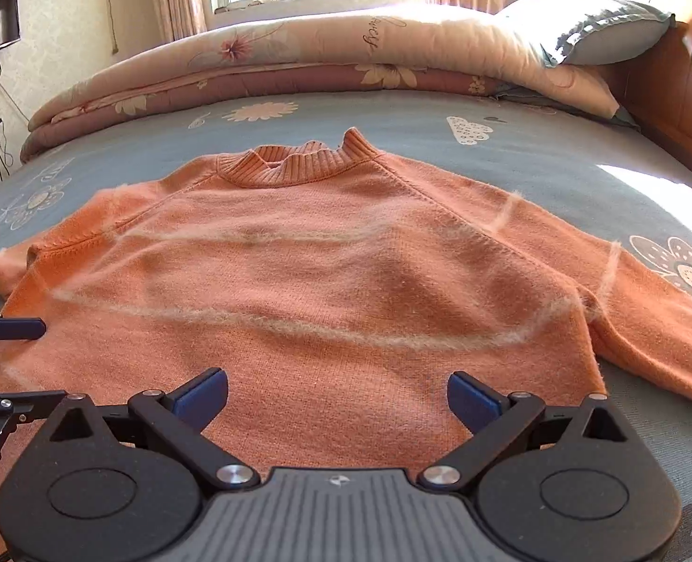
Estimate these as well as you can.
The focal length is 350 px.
i need the depth for point (603, 418)
A: 68 mm
B: 226 mm
C: 412 mm
D: 124 mm
A
How far from the camera would you say point (557, 146) is?
A: 129 mm
B: 236 mm
C: 431 mm
C
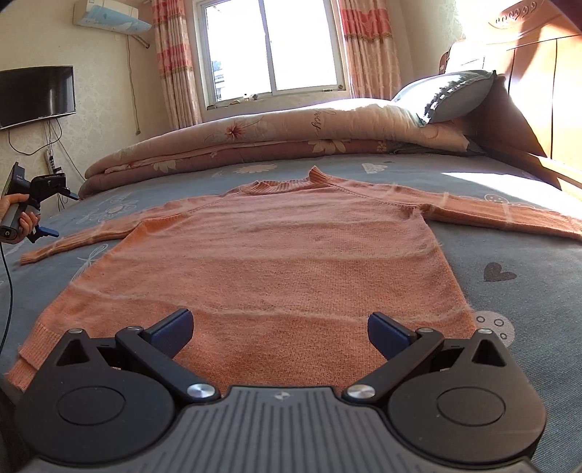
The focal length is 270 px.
i need the depth for point (195, 78)
A: 2317 mm
B: 3247 mm
A
How far from the camera would you say point (511, 214) is?
A: 184 mm
B: 110 mm
C: 66 mm
D: 306 mm
D
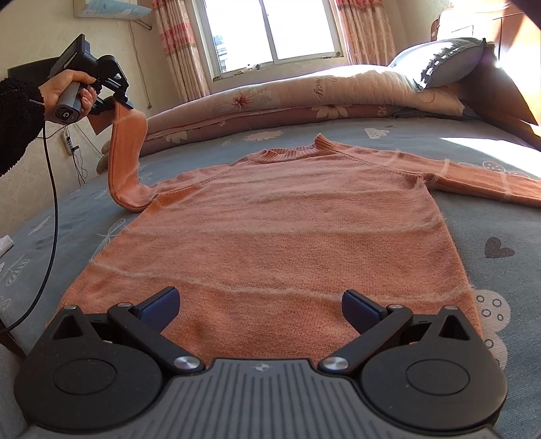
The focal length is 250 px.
i need the depth for point (414, 127)
A: 191 mm
B: 343 mm
C: 615 mm
C
How far from the camera would you say point (384, 226) is?
A: 246 mm
B: 125 mm
A
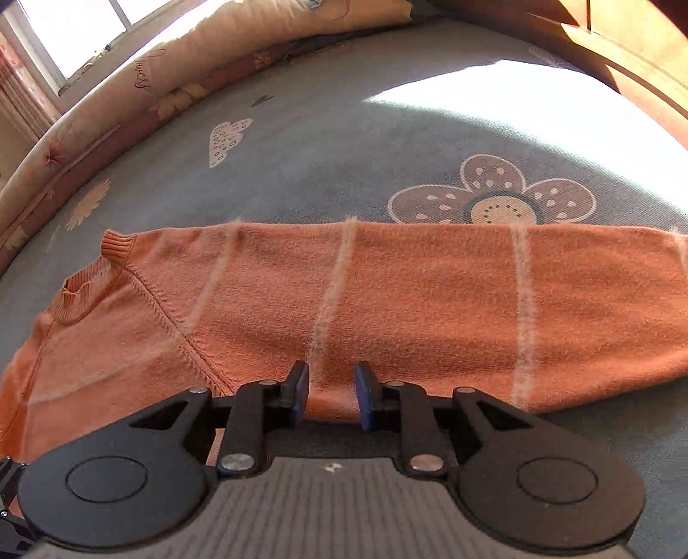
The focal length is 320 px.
i need the depth for point (475, 174)
A: 225 mm
B: 126 mm
A
How far from the camera would you say point (408, 207) is?
A: 226 mm
B: 88 mm
C: 141 mm
A
